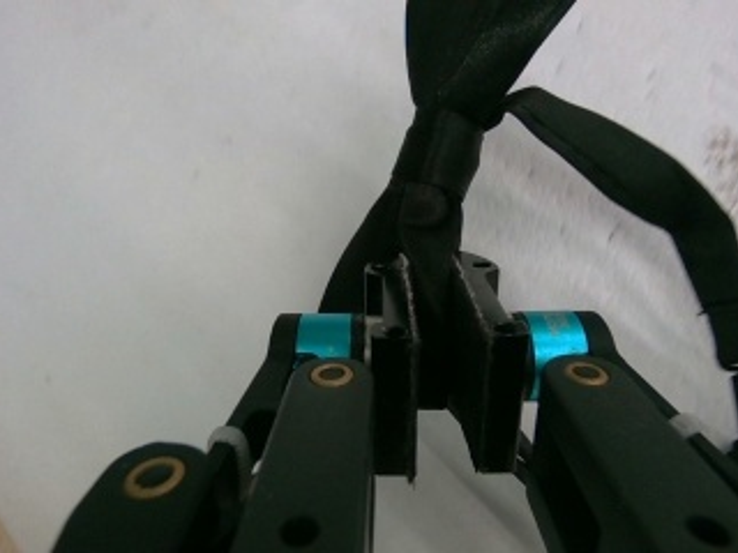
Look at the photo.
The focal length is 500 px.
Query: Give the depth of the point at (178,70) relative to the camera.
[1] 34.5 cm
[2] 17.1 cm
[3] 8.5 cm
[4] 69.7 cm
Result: 2
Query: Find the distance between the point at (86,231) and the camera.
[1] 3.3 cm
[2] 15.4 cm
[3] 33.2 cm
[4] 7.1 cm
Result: 2
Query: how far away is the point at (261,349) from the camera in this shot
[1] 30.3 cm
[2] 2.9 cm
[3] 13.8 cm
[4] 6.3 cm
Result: 3
